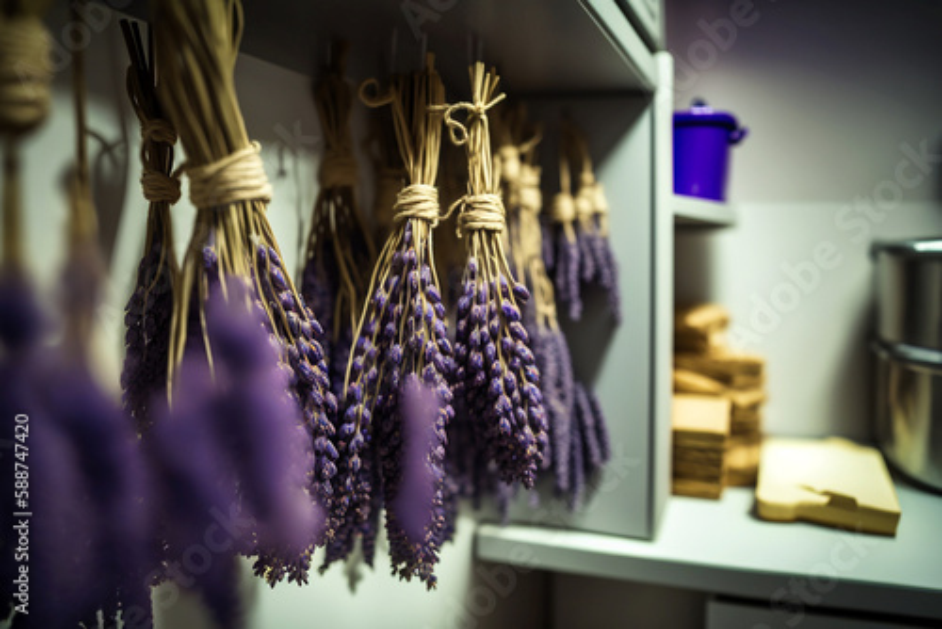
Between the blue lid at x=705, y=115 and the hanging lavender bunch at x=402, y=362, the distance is sixty-three centimetres.
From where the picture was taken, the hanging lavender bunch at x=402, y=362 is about seventy-six centimetres away.
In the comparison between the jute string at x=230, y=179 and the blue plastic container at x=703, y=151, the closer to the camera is the jute string.
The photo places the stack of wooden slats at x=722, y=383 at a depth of one hundred thirty centimetres.
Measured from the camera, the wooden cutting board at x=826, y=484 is one hundred sixteen centimetres away.
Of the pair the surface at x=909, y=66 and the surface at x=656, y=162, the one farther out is the surface at x=909, y=66.
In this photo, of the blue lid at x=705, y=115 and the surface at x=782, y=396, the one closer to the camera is the blue lid at x=705, y=115.
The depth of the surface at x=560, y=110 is one hundred ten centimetres.
